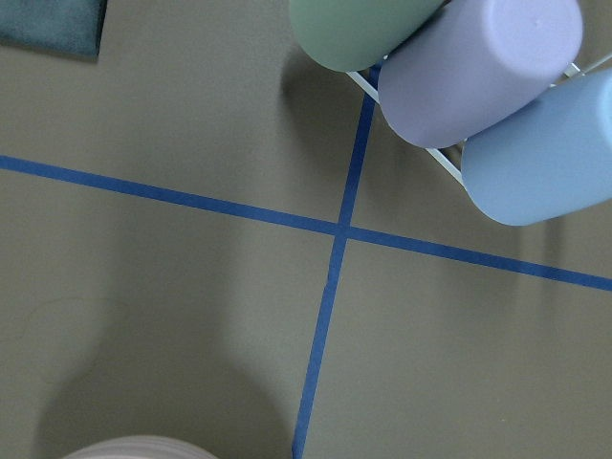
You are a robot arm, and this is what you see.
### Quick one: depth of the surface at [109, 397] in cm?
The camera depth at the surface at [109, 397] is 35 cm.

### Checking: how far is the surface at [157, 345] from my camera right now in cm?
The distance between the lens and the surface at [157, 345] is 35 cm.

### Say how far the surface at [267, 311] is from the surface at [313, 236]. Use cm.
The straight-line distance between the surface at [267, 311] and the surface at [313, 236] is 7 cm.

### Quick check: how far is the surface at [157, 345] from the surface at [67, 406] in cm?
The segment joining the surface at [157, 345] and the surface at [67, 406] has a length of 8 cm.

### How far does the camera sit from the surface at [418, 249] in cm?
The range from the camera to the surface at [418, 249] is 36 cm.

